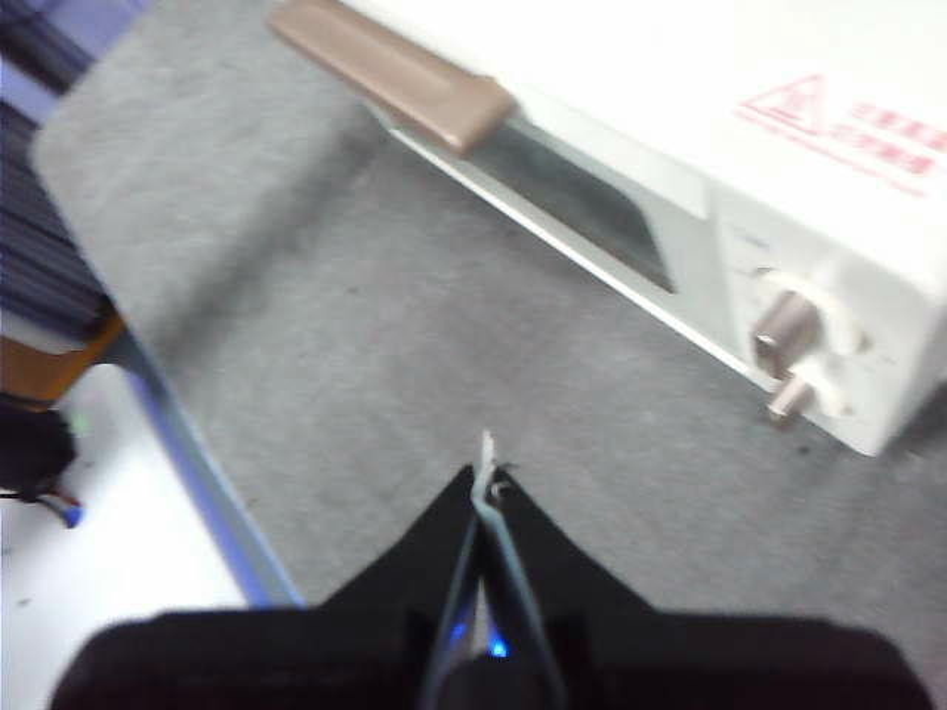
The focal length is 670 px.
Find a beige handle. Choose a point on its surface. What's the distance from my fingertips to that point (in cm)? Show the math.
Where the fingertips would meet: at (484, 481), depth ~ 13.4 cm
Beige handle: at (452, 104), depth ~ 22.7 cm
Forward = object depth - fingertip depth = 22.7 - 13.4 = 9.3 cm
Right of the fingertips ~ -1.1 cm
Down from the fingertips ~ -11.1 cm
Distance = sqrt(forward**2 + right**2 + down**2) = sqrt(9.3**2 + (-1.1)**2 + (-11.1)**2) = 14.5 cm
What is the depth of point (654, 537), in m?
0.339
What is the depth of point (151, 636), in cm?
5.4
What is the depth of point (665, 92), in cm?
18.3
